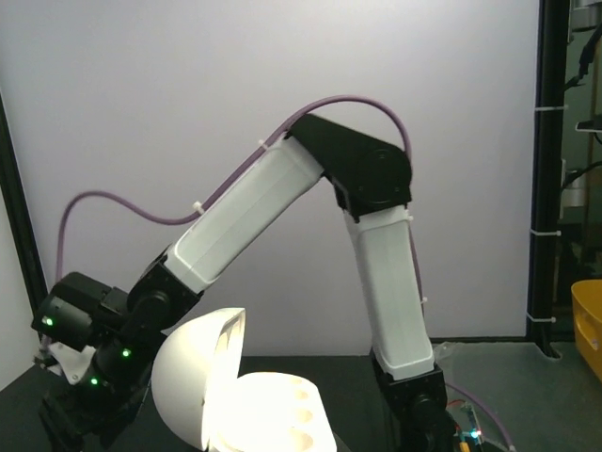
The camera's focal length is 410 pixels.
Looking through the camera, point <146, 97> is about seventy-five centimetres away.
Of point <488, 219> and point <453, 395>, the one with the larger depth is point <488, 219>.
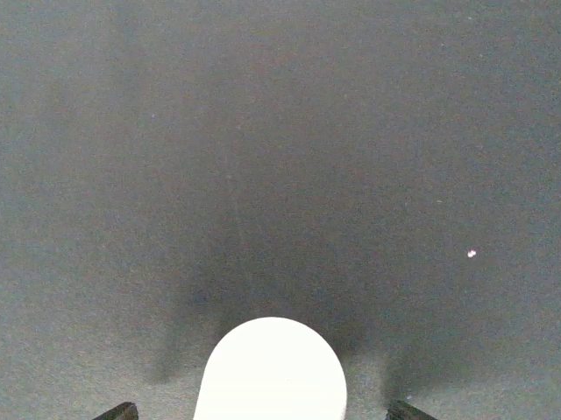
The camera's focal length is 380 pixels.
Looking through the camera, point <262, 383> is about nine centimetres away.
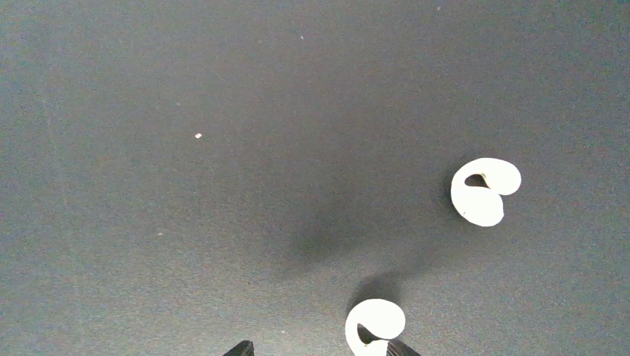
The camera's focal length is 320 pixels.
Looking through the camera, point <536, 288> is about thirteen centimetres away.
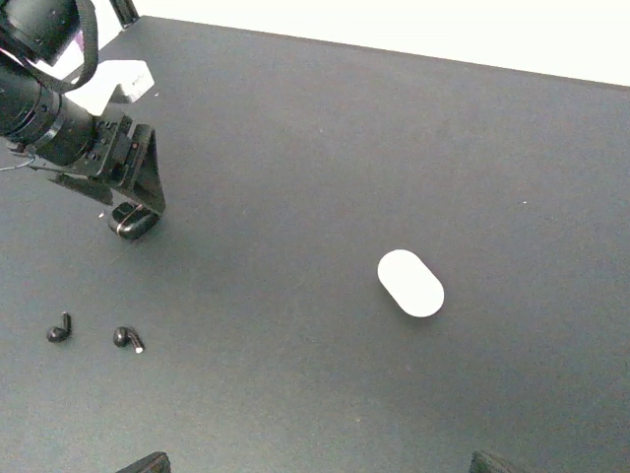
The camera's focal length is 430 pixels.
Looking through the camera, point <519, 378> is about thirty-three centimetres away.
